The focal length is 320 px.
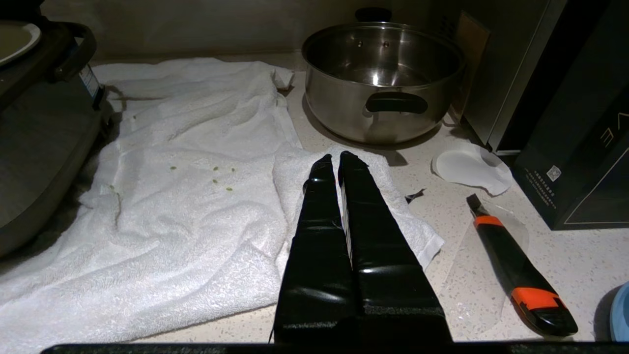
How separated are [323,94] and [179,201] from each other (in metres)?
0.253

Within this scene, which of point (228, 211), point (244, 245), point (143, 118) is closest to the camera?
point (244, 245)

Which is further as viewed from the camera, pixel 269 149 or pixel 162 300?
pixel 269 149

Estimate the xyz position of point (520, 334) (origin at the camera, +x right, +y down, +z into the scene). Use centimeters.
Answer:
(19.7, 14.6, 30.6)

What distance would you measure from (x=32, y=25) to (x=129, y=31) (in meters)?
0.261

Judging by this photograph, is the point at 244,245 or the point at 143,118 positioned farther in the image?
the point at 143,118

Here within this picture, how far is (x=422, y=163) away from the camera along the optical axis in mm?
479

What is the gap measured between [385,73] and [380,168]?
1.035 feet

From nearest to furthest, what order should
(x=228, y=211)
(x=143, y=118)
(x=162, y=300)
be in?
(x=162, y=300)
(x=228, y=211)
(x=143, y=118)

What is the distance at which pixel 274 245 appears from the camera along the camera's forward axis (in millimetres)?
361

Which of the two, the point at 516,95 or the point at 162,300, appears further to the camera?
the point at 516,95

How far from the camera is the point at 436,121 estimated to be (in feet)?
1.582

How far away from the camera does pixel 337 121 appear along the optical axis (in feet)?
1.602

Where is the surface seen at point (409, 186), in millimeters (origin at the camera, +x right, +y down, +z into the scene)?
(131, 6, 444)

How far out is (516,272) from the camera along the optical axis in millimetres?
335

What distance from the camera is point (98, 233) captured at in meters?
0.373

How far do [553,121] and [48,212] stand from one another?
24.07 inches

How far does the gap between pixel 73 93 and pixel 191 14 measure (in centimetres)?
33.0

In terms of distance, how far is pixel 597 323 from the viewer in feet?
1.041

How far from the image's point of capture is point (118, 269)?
0.338 m

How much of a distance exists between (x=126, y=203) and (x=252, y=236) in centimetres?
17.9

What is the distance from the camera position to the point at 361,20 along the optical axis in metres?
0.632

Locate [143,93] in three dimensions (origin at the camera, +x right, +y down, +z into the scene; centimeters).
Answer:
(-31.4, -16.2, 58.2)
